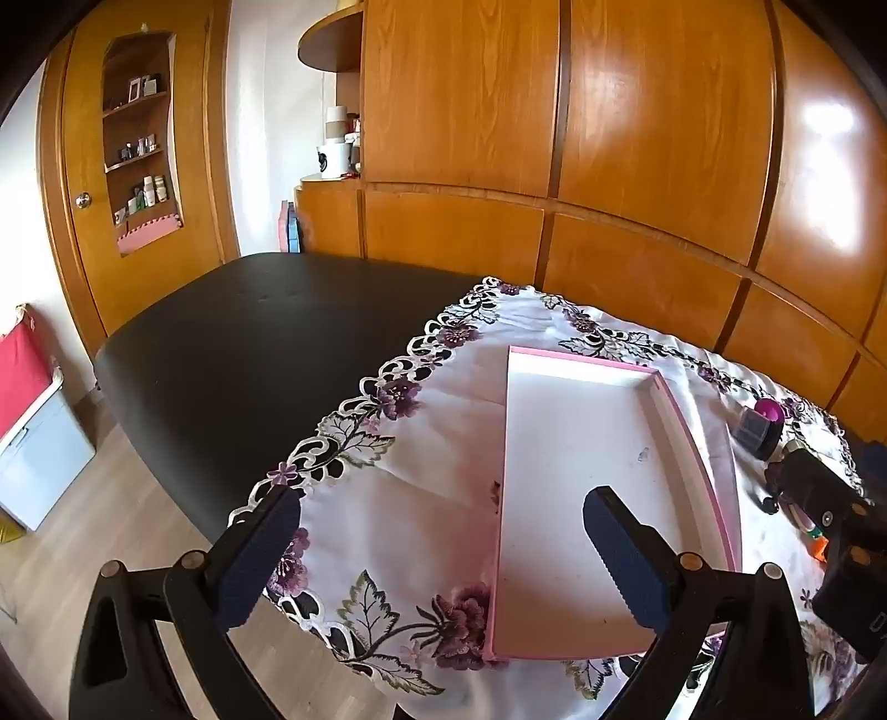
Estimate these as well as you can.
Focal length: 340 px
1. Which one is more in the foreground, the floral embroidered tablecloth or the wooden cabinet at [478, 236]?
floral embroidered tablecloth
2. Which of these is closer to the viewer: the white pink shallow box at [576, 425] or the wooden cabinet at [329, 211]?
white pink shallow box
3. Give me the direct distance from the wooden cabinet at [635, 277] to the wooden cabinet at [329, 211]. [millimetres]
665
